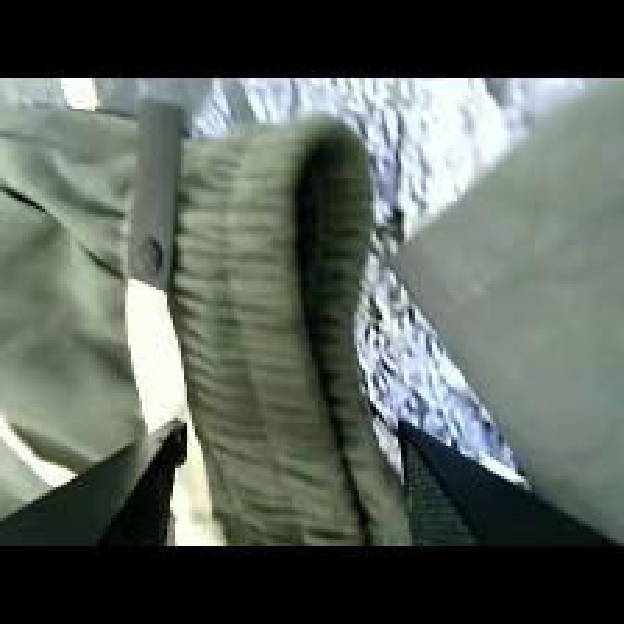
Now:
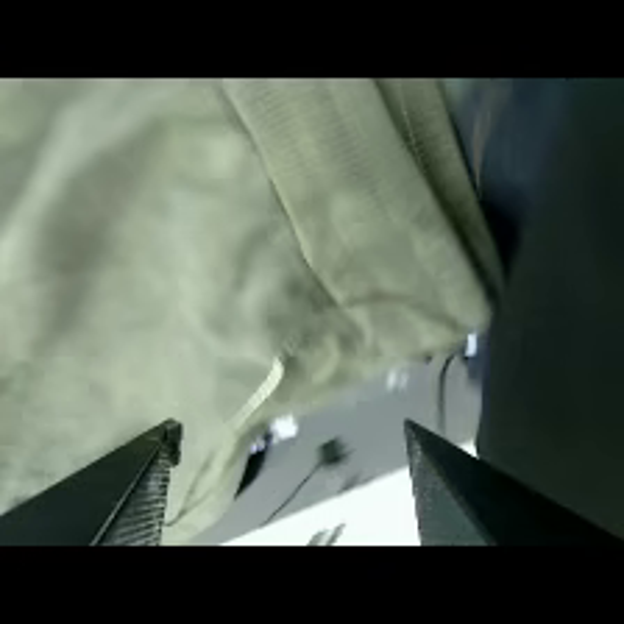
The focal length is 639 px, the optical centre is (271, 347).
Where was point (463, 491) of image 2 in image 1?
on the gripper
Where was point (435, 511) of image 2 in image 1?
on the gripper
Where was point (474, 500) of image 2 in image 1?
on the gripper
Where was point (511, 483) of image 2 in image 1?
on the gripper
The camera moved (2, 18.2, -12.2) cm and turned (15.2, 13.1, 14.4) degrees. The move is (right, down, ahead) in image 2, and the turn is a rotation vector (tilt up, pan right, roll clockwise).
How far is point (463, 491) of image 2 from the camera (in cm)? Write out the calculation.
Match in image 1: it moves with the camera, so can't triangulate
Depth by eye ≈ 12.7 cm
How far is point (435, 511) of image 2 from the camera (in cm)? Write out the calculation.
Match in image 1: it moves with the camera, so can't triangulate
Depth by eye ≈ 14.3 cm
